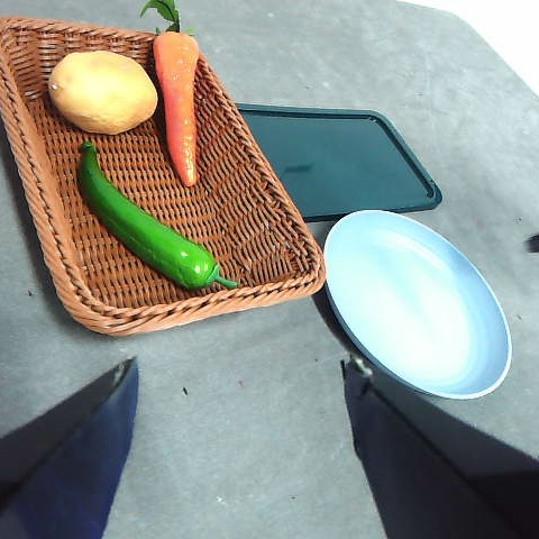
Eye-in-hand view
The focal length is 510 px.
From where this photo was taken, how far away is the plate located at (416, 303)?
490 millimetres

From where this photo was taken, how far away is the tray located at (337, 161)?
575 millimetres

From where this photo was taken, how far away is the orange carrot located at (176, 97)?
434 millimetres

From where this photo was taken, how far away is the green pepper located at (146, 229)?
357 millimetres

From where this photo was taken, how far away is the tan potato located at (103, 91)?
393 millimetres

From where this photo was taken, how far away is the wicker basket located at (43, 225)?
312 millimetres

